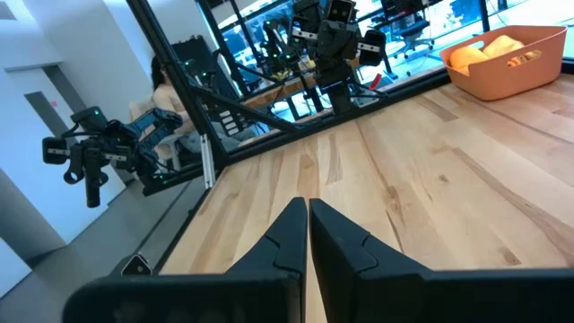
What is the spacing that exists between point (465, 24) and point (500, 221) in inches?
183.32

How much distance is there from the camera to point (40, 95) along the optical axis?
10.816ft

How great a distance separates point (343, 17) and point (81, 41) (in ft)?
13.15

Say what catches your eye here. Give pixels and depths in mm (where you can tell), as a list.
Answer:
- yellow towel [504,42]: 588 mm
- orange towel [465,56]

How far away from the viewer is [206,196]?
687 mm

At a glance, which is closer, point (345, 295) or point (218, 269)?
point (345, 295)

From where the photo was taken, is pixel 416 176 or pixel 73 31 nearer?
pixel 416 176

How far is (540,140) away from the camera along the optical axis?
0.37m

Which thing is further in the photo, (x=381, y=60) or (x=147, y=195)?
(x=147, y=195)

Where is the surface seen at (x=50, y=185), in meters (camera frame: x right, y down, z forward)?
(-2.567, 0.264, 3.163)

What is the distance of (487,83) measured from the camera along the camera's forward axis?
0.50 metres

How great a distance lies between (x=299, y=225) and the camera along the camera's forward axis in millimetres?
80

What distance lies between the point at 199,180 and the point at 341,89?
47.9 centimetres

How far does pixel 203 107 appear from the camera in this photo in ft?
2.54

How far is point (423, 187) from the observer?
384mm

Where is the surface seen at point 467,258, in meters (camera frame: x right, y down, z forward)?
(0.169, 0.090, 0.268)

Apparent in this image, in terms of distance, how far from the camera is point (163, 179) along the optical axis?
0.88 m

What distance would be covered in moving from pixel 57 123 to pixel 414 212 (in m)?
4.17
